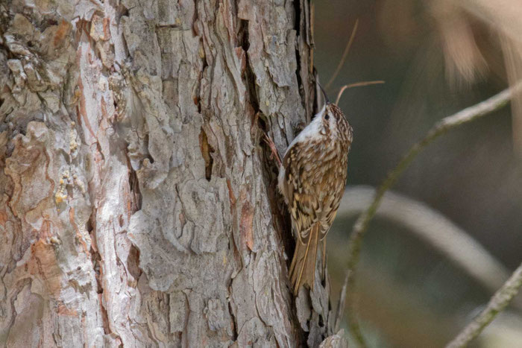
the yellow lichen patch at <62, 188> maximum length:
1.6 centimeters
the bare branch at <431, 232> grip opening:
2.3 centimeters
the bird est. width:
4.2 centimeters
